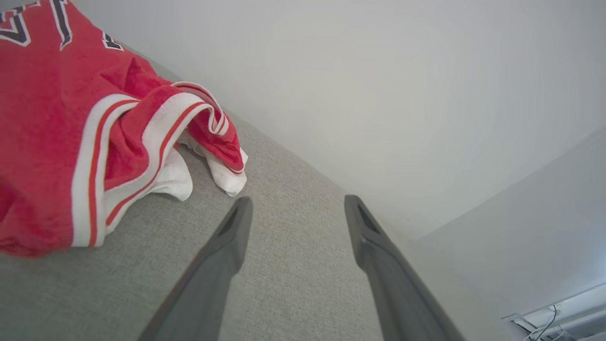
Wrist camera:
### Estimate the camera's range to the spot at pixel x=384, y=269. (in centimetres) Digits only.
7.1

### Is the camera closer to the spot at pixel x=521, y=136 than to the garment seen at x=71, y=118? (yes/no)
no

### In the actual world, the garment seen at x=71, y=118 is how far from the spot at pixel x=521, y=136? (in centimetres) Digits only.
83.6

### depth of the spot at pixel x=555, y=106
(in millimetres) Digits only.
532

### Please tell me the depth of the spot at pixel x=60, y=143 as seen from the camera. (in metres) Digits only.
0.133

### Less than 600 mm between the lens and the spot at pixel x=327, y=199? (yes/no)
yes

